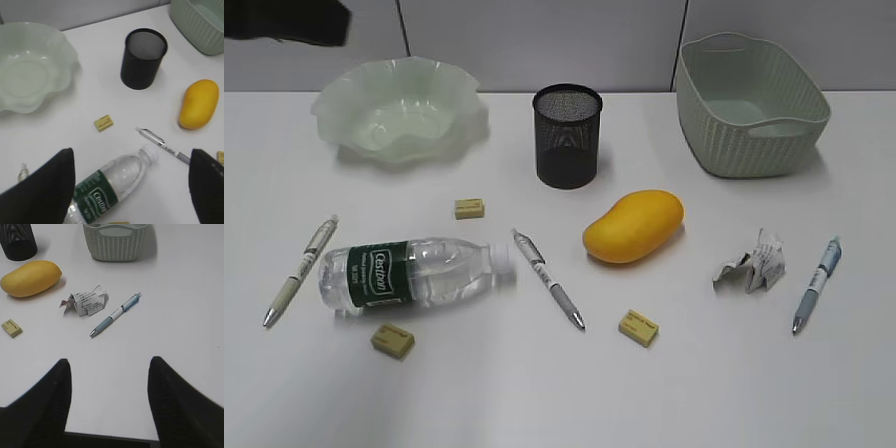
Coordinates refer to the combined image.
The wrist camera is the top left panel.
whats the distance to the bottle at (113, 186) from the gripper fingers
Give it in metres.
0.241 metres
